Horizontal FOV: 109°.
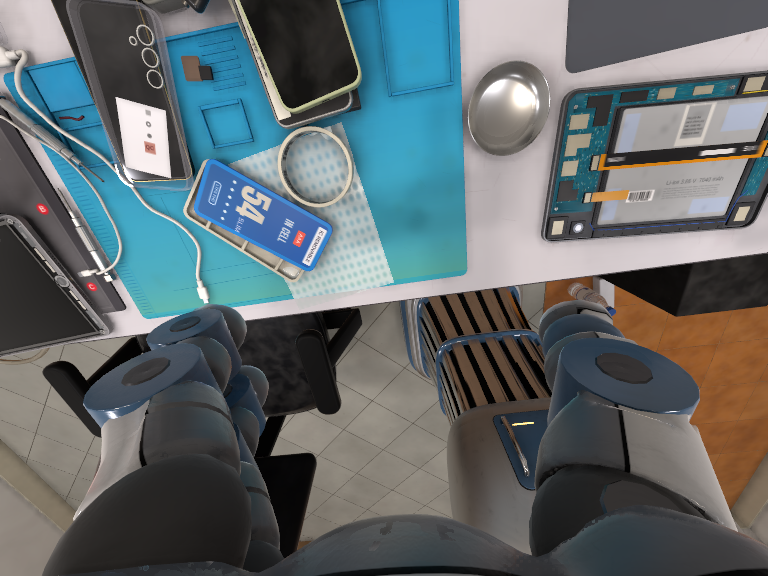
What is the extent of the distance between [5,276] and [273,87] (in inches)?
16.86

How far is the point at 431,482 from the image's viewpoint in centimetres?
174.8

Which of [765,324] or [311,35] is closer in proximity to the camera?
[311,35]

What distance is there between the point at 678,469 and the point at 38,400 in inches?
97.34

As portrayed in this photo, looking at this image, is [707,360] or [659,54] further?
[707,360]

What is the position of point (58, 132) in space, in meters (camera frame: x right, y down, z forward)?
(-0.341, -0.163, 0.285)

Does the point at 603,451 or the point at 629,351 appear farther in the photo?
the point at 629,351

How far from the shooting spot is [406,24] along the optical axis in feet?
0.82

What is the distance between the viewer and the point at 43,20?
10.00 inches

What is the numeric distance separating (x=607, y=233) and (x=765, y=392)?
7.009 ft

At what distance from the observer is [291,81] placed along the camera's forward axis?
24.0 cm

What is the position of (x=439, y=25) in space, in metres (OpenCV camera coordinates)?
(0.051, -0.242, 0.251)

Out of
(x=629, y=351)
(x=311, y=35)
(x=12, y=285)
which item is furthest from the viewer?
(x=12, y=285)

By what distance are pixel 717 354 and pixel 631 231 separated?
1711 mm

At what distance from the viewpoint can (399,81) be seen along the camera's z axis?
0.27m

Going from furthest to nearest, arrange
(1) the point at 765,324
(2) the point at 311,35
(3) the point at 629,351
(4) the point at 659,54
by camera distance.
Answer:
(1) the point at 765,324, (4) the point at 659,54, (2) the point at 311,35, (3) the point at 629,351

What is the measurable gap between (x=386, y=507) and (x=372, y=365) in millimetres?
1221

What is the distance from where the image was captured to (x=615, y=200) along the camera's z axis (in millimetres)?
310

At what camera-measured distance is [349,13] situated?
24.8 centimetres

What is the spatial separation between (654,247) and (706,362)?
5.473 feet

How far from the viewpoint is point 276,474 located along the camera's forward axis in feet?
2.32

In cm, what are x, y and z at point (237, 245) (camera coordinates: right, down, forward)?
(-17.9, -5.2, 33.2)

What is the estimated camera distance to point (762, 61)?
0.863 ft
